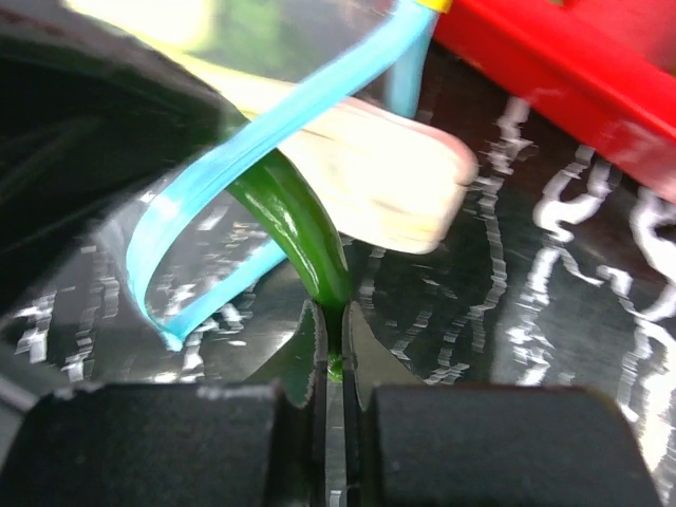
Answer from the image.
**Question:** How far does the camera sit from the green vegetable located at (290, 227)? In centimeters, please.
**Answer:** 12.2 centimeters

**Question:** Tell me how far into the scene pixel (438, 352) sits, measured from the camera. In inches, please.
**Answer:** 8.0 inches

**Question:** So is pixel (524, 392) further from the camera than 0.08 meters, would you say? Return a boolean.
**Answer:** false

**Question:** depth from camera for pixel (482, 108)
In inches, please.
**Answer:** 8.1 inches

